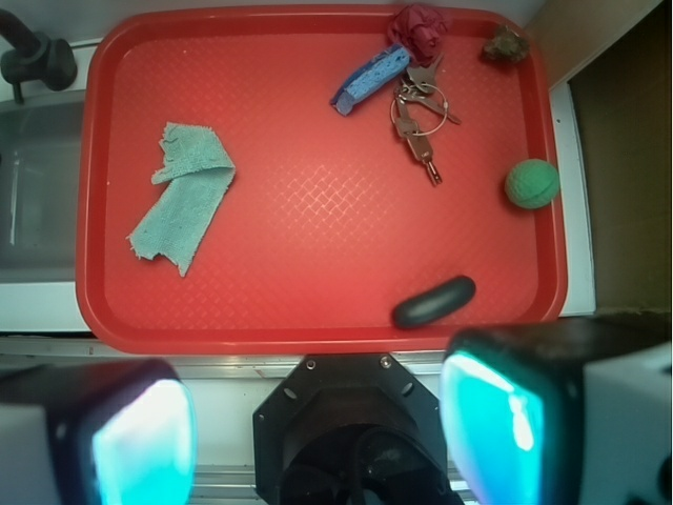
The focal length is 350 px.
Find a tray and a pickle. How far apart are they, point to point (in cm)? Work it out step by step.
Tray: at (315, 321), depth ≈ 30.1 cm
Pickle: at (435, 303), depth ≈ 28.1 cm
Gap across the image ≈ 9.9 cm
Depth gap = 30.1 - 28.1 = 2.0 cm
Distance = √(gap across the image² + depth gap²) = √(9.9² + 2.0²) = 10.1 cm
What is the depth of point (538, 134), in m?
0.30
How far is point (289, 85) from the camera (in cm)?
31.8
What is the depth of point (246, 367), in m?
0.30
